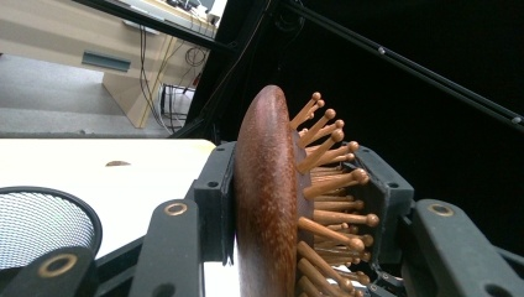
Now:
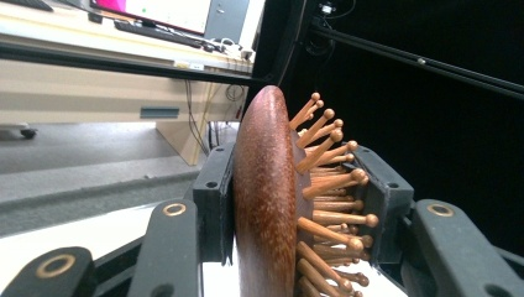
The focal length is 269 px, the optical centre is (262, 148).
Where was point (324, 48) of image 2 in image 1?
[293, 25]
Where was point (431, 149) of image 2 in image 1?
[378, 137]
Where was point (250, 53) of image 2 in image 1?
[217, 18]
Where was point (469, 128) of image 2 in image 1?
[412, 120]
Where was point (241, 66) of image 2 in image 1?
[206, 29]
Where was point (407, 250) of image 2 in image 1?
on the gripper
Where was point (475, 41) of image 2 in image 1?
[430, 39]
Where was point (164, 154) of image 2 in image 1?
[108, 111]
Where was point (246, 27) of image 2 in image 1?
[218, 0]
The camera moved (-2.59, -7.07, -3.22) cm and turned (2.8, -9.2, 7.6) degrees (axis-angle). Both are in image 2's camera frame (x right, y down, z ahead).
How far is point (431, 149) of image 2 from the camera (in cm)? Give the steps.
In image 1: (378, 137)
Lens distortion: small
With the camera's turn undone = (378, 137) rotated by (-2.8, 9.2, -7.6) degrees = (431, 130)
Parallax in y = 130 − 149 = -19 px
Pixels from centre = 130 − 148 = -18 px
Depth = (focal length × move down − pixels from centre × move ahead) / parallax = (269 × (-7.07) − (-18) × (-3.22)) / (-19) = (-1901.83 − 57.96) / (-19) = -1959.79 / (-19) = 103.1 cm
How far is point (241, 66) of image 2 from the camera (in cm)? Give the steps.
In image 1: (206, 29)
Lens distortion: small
With the camera's turn undone = (206, 29) rotated by (-2.8, 9.2, -7.6) degrees = (237, 52)
Parallax in y = 52 − 66 = -14 px
Pixels from centre = 52 − 148 = -96 px
Depth = (focal length × move down − pixels from centre × move ahead) / parallax = (269 × (-7.07) − (-96) × (-3.22)) / (-14) = (-1901.83 − 309.12) / (-14) = -2210.95 / (-14) = 157.9 cm
